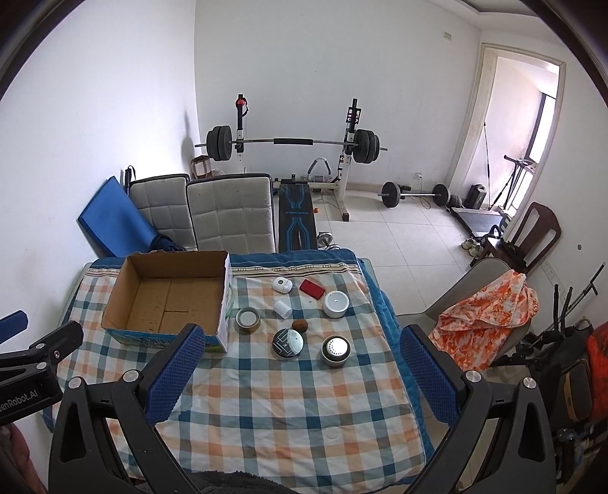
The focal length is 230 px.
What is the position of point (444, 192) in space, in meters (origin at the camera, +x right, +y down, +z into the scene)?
(1.770, -0.816, 2.438)

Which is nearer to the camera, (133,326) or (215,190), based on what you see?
(133,326)

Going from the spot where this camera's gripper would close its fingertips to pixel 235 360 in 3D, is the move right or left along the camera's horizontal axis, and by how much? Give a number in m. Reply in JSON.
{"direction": "left", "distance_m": 0.159}

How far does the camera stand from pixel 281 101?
1829 millimetres

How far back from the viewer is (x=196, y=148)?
1.972 metres

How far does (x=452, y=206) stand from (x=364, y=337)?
2.758 m

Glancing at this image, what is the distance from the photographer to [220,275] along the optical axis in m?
0.673

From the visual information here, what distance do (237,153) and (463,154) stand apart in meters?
2.591

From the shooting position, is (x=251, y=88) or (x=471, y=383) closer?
(x=471, y=383)

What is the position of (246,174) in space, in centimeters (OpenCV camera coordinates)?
(-24.2, -36.5, 96.4)

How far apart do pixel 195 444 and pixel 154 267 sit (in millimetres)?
511

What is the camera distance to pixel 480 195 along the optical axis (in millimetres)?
2432

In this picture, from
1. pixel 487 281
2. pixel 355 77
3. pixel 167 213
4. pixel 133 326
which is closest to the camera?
pixel 133 326

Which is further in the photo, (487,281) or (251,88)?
(251,88)

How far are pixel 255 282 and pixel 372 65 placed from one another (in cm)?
222.9

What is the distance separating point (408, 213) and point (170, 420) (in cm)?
262.5

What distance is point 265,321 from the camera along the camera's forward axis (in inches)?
23.36

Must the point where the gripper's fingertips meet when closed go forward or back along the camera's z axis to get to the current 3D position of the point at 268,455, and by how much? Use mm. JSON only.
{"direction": "forward", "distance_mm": 225}

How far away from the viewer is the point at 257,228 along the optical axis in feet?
3.590

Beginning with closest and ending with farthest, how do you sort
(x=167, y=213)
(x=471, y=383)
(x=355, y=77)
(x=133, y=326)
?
1. (x=471, y=383)
2. (x=133, y=326)
3. (x=167, y=213)
4. (x=355, y=77)

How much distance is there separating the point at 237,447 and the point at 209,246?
0.937 m

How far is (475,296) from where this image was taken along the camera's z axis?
730 mm

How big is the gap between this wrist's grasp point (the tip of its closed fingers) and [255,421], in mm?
431

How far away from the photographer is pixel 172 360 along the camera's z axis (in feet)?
0.263

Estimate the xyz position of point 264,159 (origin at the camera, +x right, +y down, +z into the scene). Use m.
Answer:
(-0.372, -0.990, 2.193)

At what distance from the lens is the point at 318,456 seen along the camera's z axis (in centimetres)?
35.6

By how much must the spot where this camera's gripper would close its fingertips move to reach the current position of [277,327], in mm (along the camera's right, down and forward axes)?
(-62, 142, 455)
